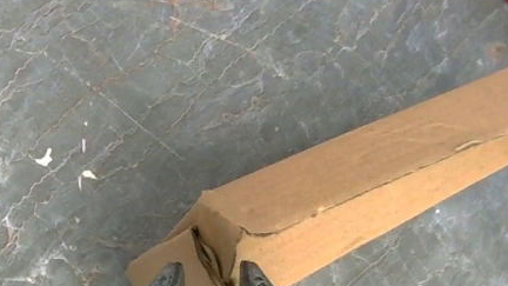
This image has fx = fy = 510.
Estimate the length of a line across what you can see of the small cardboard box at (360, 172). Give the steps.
Actual size ≈ 3.8 cm
Opposite edges: (343, 135), (388, 231)
Size in the image = √((388 - 343)² + (231 - 135)²) = 106 px
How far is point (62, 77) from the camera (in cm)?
29.3
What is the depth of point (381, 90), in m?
0.359
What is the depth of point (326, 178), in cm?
16.8
